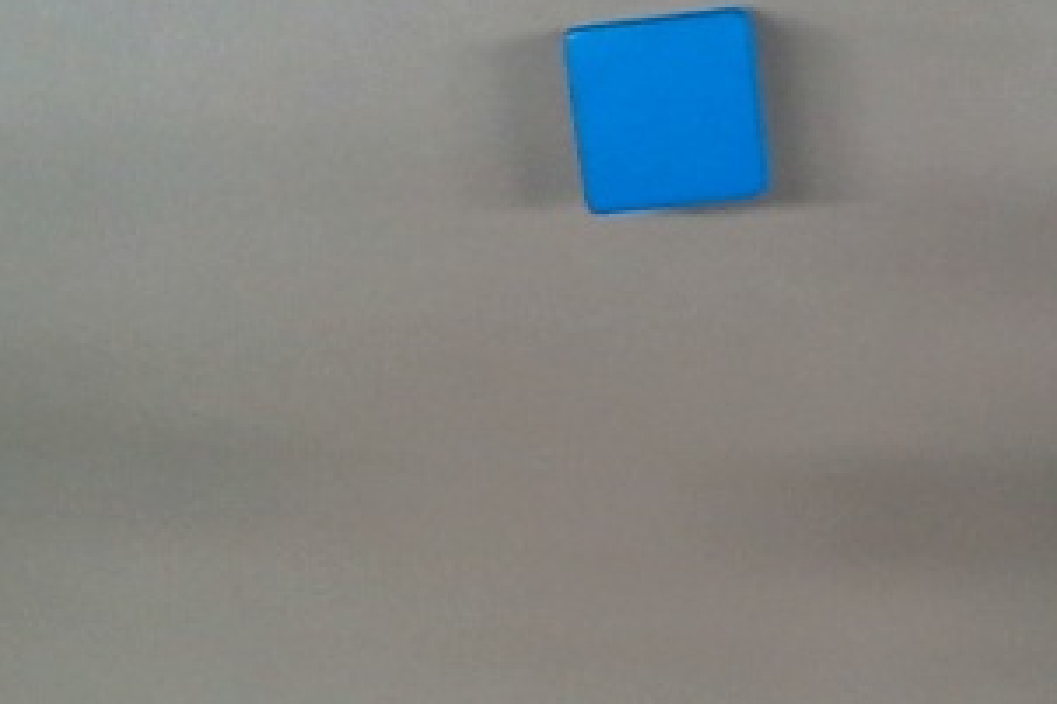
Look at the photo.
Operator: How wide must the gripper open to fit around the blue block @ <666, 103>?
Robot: The width of the blue block @ <666, 103> is 49mm.
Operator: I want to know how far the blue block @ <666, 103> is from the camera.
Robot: In camera coordinates, the blue block @ <666, 103> has a depth of 357mm.
